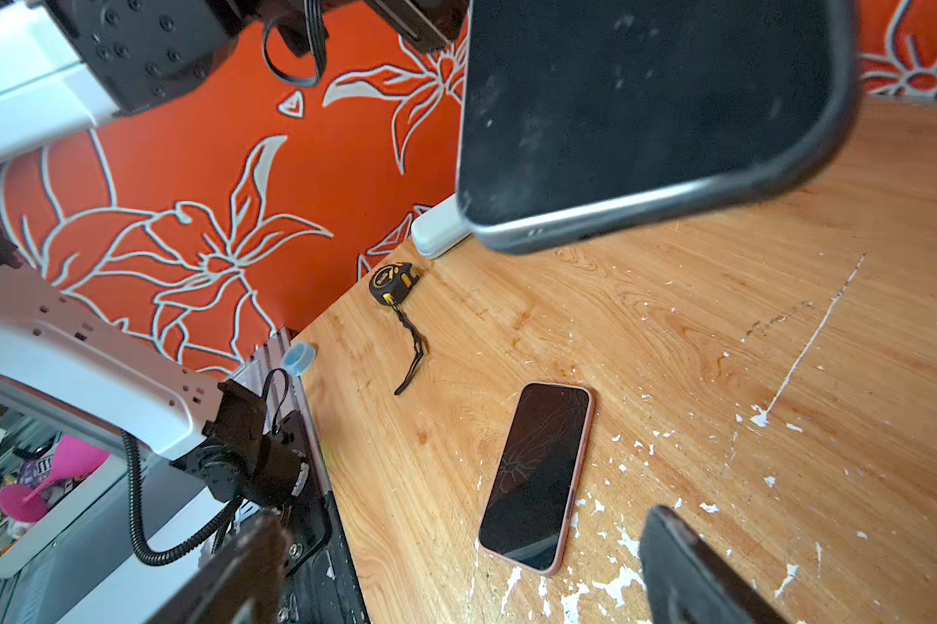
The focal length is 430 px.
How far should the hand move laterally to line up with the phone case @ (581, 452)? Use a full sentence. The left-right offset of the phone case @ (581, 452) with respect to the end effector is 9.8 cm right.
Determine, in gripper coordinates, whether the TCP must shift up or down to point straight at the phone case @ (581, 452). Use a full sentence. In the gripper frame, the vertical direction toward the phone case @ (581, 452) is down.
